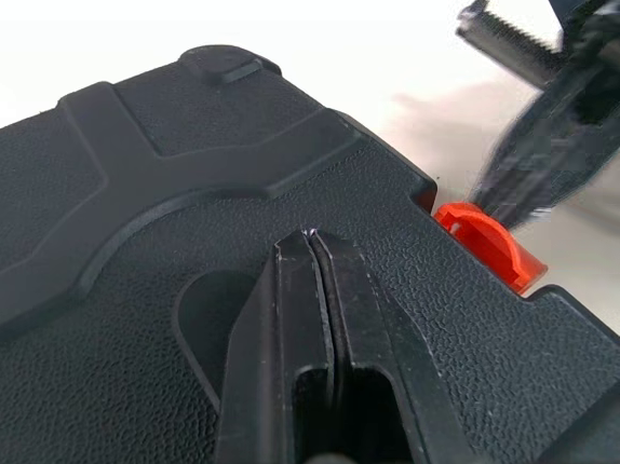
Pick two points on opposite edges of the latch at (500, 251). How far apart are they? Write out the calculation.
Real span ≈ 2.9 cm
Edge pixels: (446, 203), (535, 282)
Span in pixels = √((535 − 446)² + (282 − 203)²) = 119 px
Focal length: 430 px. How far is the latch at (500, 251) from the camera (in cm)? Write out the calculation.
Distance from the camera = focal length × real span / span in pixels = 430 × 2.9 / 119 = 10.5 cm
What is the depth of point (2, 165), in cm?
12.4
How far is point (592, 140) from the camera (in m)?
0.128
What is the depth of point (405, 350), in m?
0.061
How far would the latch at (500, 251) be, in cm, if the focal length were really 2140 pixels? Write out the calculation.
Distance from the camera = focal length × real span / span in pixels = 2140 × 2.9 / 119 = 52.2 cm
